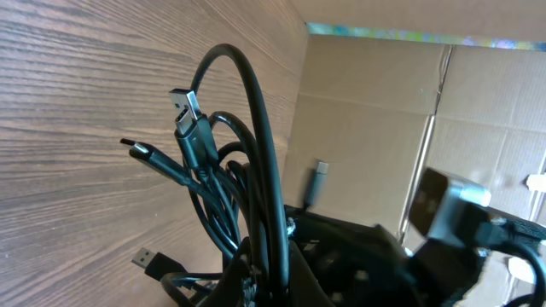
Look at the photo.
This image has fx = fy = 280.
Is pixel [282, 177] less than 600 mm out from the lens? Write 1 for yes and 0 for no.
0
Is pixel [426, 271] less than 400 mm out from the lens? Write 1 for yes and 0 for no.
1
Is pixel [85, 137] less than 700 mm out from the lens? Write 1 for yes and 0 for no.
1
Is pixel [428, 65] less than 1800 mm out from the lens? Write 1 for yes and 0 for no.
1
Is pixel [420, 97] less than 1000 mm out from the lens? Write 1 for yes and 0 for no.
1
